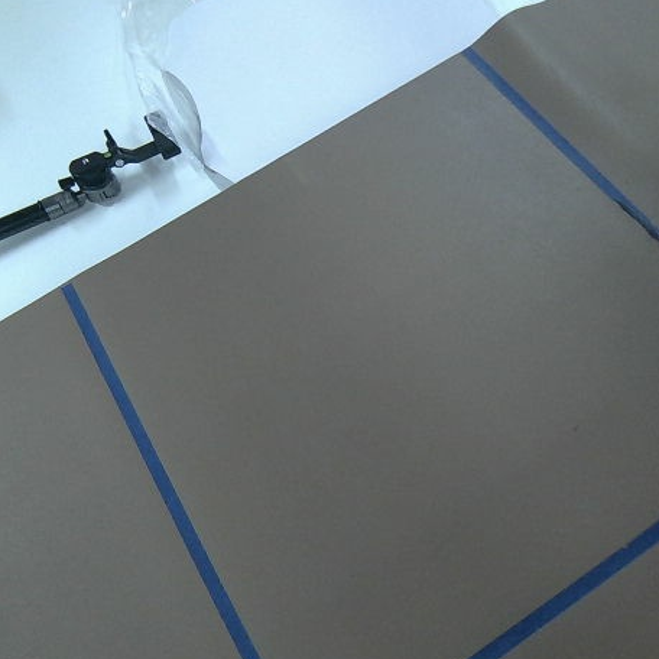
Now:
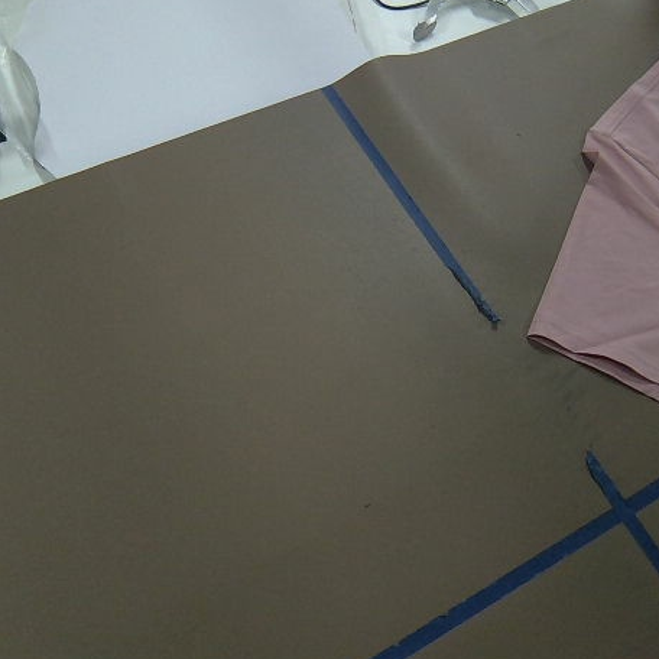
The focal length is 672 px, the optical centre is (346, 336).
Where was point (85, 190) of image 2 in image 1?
[269, 183]
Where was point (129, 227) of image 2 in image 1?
[314, 210]
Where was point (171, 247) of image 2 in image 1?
[353, 222]
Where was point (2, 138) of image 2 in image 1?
[178, 150]
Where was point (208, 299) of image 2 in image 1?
[396, 264]
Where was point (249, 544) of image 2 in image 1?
[474, 471]
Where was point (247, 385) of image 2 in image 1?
[446, 334]
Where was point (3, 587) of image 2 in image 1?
[275, 525]
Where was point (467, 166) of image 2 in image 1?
[616, 101]
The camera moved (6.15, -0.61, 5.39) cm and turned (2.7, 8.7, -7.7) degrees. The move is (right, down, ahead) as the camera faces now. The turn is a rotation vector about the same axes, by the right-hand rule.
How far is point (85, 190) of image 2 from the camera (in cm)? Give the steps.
Same point in image 1: (269, 183)
Lens distortion: small
Without the rotation = (269, 183) rotated by (-2.7, -8.7, 7.7) degrees = (184, 196)
Shift in x = 184 - 85 = 99 px
Pixels from centre = 184 - 346 = -162 px
Depth = (focal length × move right - pixels from centre × move ahead) / shift = (672 × 6.15 - (-162) × 5.39) / 99 = (4132.8 - (-873.18)) / 99 = 5005.98 / 99 = 50.6 cm
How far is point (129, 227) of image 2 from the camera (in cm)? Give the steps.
Same point in image 1: (314, 210)
Lens distortion: small
Without the rotation = (314, 210) rotated by (-2.7, -8.7, 7.7) degrees = (227, 231)
Shift in x = 227 - 129 = 98 px
Pixels from centre = 227 - 346 = -119 px
Depth = (focal length × move right - pixels from centre × move ahead) / shift = (672 × 6.15 - (-119) × 5.39) / 98 = (4132.8 - (-641.41)) / 98 = 4774.21 / 98 = 48.7 cm
